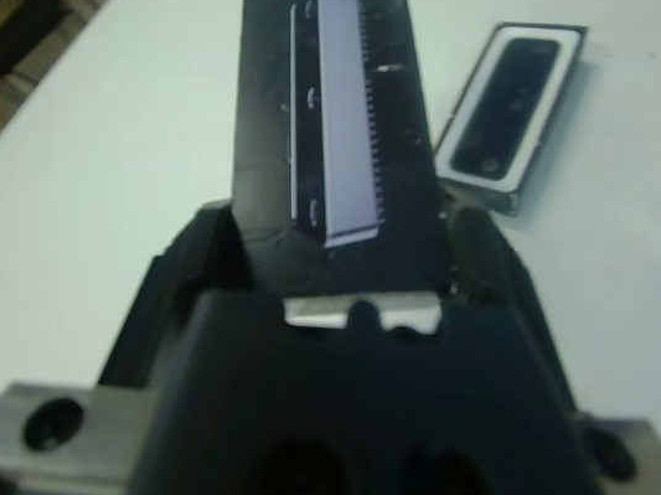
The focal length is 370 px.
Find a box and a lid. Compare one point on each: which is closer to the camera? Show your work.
Box: at (510, 107), depth ≈ 18.9 cm
Lid: at (332, 144), depth ≈ 10.3 cm
Comparison: 10.3 < 18.9
Answer: lid
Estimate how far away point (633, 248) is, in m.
0.161
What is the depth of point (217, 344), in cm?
5.1
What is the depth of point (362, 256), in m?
0.091
